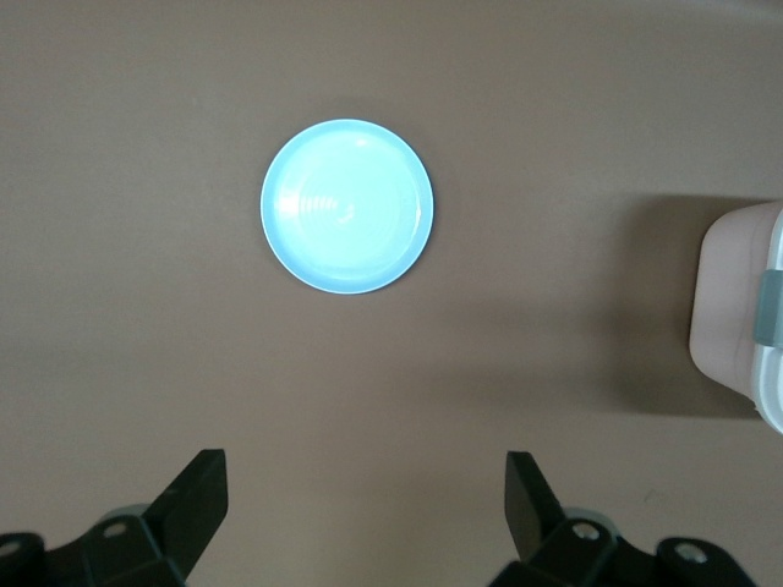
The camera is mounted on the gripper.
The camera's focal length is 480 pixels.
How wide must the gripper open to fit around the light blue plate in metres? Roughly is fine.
0.18 metres
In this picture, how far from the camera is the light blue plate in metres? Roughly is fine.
0.52 metres
